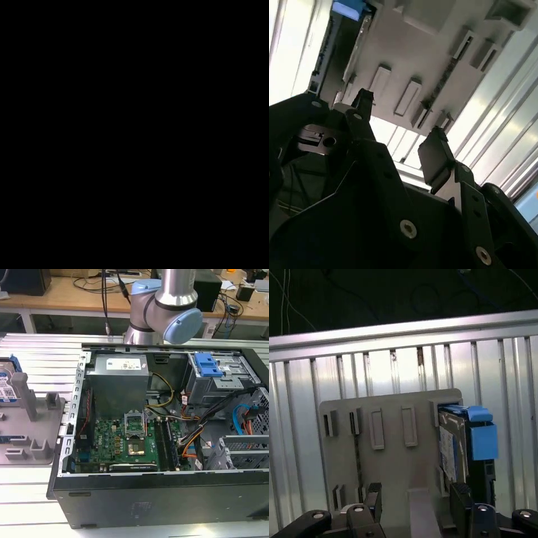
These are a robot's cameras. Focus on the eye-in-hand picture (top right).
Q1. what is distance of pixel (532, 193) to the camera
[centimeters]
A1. 40.9 centimeters

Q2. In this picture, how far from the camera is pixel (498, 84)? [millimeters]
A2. 337 millimeters

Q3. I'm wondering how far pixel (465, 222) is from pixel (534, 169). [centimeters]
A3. 40.7 centimeters

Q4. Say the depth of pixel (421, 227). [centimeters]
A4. 6.6 centimeters

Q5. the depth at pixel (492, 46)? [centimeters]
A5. 28.0 centimeters

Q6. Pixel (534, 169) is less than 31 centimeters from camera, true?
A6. no

